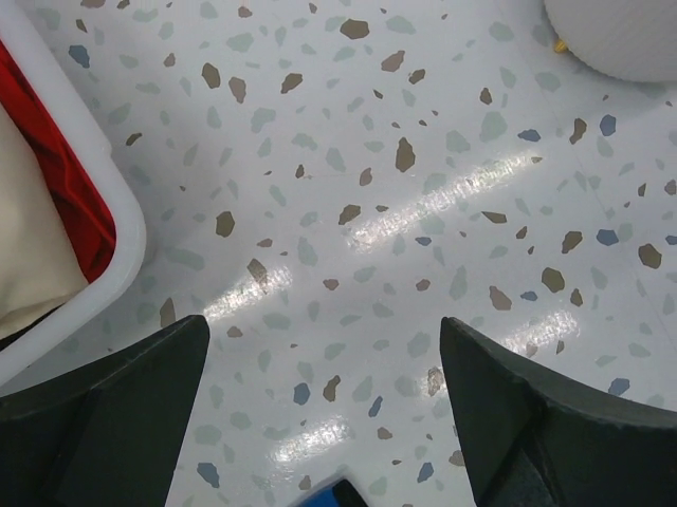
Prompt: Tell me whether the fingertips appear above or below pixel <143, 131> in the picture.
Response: below

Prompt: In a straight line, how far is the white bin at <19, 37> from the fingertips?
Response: roughly 21.0 cm

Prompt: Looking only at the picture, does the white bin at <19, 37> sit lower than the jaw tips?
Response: no

